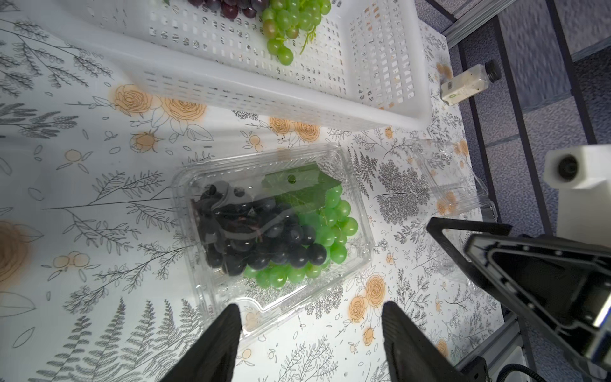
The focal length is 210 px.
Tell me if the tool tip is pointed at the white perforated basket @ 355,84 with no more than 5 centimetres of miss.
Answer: nope
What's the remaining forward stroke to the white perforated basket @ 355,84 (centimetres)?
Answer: 31.3 centimetres
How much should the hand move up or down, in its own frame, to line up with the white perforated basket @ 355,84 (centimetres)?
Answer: up by 7.4 centimetres
